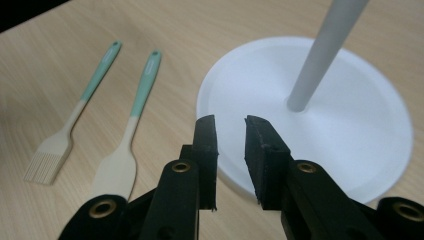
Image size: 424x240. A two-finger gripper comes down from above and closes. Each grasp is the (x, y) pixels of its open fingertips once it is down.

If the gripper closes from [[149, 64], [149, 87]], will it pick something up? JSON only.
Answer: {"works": false, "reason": "too_narrow"}

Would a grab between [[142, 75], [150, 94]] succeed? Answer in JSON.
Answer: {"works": false, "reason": "slips"}

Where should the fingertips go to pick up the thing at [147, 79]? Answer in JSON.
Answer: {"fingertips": [[133, 82], [159, 86]]}

